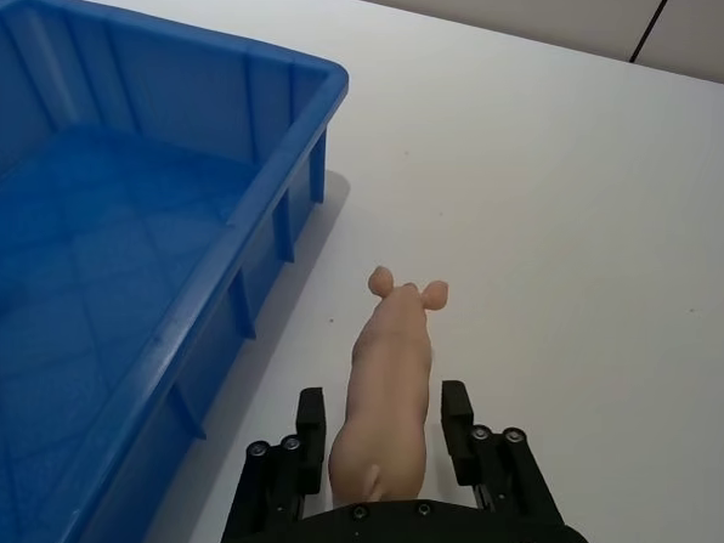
Next, the distance between the desk at (566,231) and the box at (244,248). Tell me briefly.
roughly 20.1 centimetres
Next, the distance between the spot at (105,248) and the spot at (535,122). Tell me briefly.
roughly 29.6 centimetres
Next, the distance between the spot at (510,45) and the spot at (428,78). Tell me briefly.
roughly 10.9 centimetres
Next, the distance between the spot at (51,463) and the spot at (305,271). Tell me briefly.
roughly 13.0 centimetres
What distance is the box at (244,248) from the camera at? Tell me briefly.
The box at (244,248) sits about 15.9 centimetres away.
Depth reading at the desk at (566,231)? Tell me briefly.
Somewhere near 28.0 centimetres.
The spot at (510,45) is less than 20 centimetres from camera, true? Return a boolean.
False
